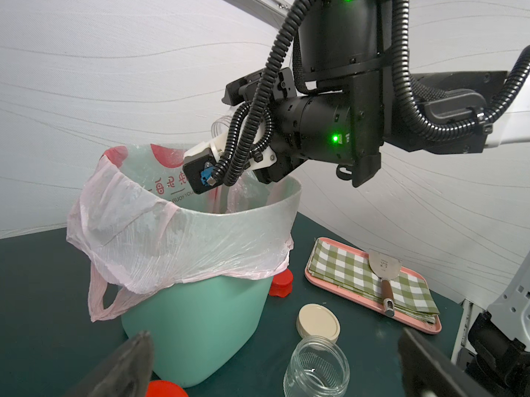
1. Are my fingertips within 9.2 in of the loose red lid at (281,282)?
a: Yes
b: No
b
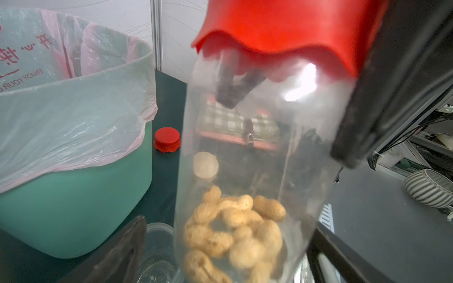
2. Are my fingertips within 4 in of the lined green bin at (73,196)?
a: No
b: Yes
a
